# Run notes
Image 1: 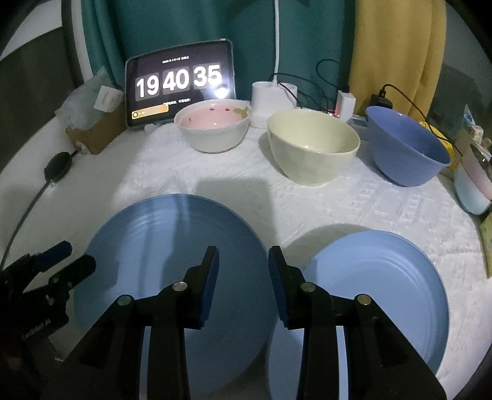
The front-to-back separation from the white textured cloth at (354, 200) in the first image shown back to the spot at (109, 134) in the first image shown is 113 mm.
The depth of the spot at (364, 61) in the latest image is 239 mm.
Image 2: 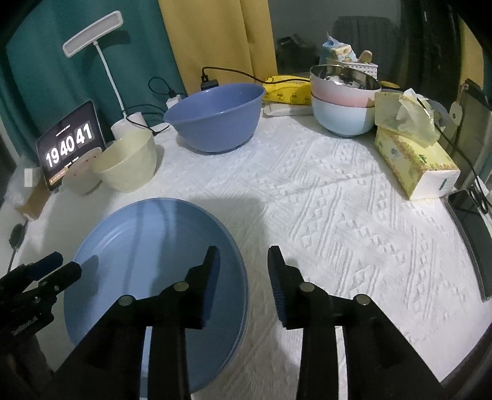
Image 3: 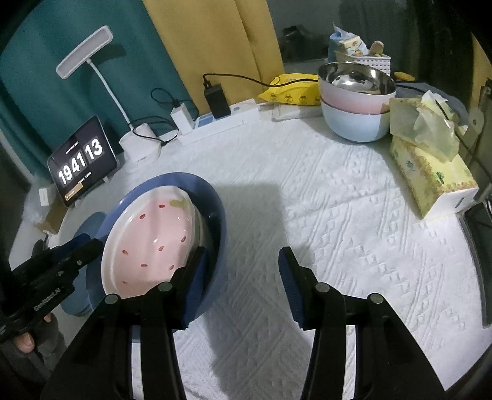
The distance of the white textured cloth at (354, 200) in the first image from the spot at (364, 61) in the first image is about 292 mm.
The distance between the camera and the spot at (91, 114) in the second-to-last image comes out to 341 mm.
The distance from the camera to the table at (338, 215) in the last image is 188 mm.
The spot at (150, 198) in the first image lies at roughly 188 mm from the camera.
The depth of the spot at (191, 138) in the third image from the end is 247 mm.
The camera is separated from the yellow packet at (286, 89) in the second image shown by 324 mm.
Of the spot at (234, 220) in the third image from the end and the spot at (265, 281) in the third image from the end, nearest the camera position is the spot at (265, 281) in the third image from the end.
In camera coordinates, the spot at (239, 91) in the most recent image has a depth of 376 mm.
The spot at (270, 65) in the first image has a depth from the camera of 320 mm.
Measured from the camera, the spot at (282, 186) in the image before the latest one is 223 mm away.
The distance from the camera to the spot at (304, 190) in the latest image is 224 mm.
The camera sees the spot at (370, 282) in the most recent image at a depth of 134 mm.
